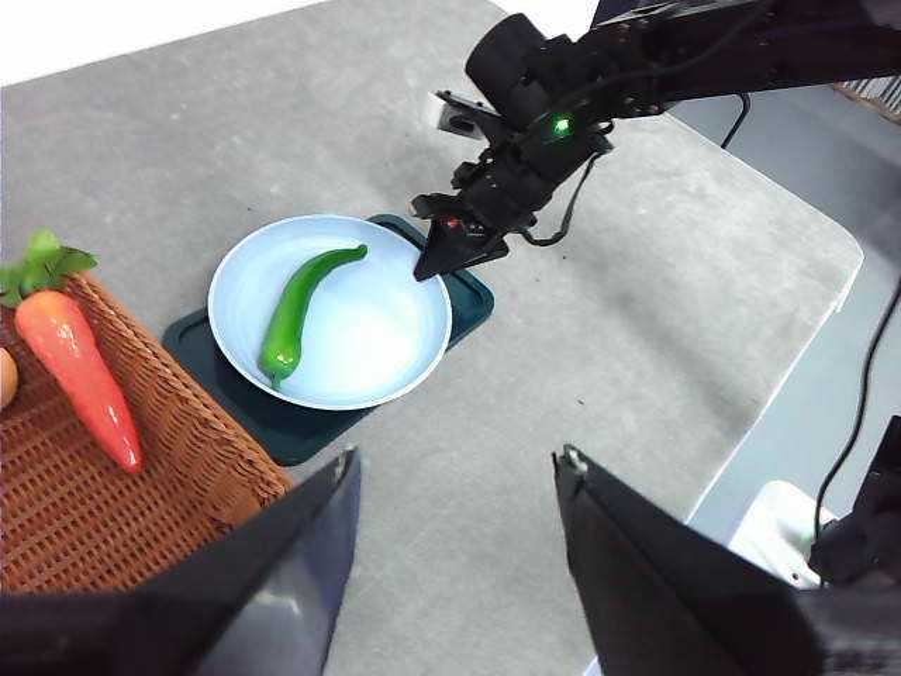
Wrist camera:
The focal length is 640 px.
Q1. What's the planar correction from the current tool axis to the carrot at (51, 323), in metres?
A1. left 0.276 m, down 0.070 m

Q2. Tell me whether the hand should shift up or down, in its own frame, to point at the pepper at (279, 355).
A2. down

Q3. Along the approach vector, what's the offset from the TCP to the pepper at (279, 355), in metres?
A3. 0.368 m

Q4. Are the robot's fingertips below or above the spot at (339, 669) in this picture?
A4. above

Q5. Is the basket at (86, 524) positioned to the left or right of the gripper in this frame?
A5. left

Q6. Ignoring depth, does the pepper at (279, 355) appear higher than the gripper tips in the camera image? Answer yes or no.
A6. yes

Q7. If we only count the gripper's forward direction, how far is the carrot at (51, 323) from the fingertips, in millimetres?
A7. 302 mm

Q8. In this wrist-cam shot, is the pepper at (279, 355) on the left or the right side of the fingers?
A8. left

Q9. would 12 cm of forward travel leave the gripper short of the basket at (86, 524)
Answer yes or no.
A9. yes

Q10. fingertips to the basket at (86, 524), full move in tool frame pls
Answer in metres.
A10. left 0.242 m, down 0.186 m, forward 0.241 m

